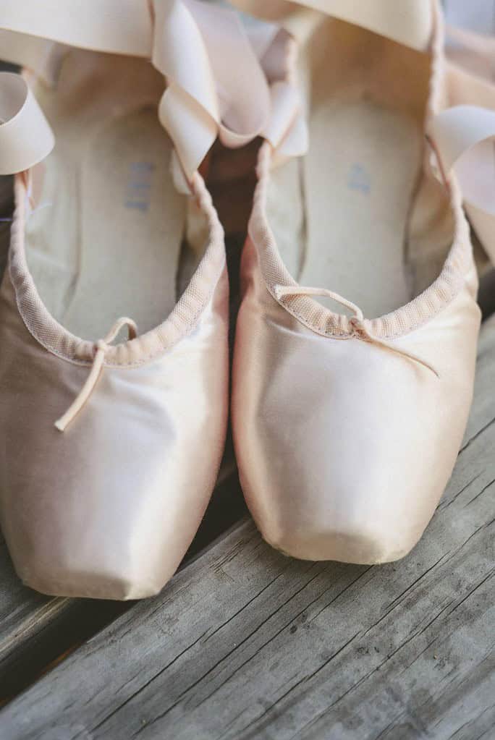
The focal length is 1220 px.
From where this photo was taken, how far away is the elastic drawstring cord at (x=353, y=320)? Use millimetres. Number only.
384
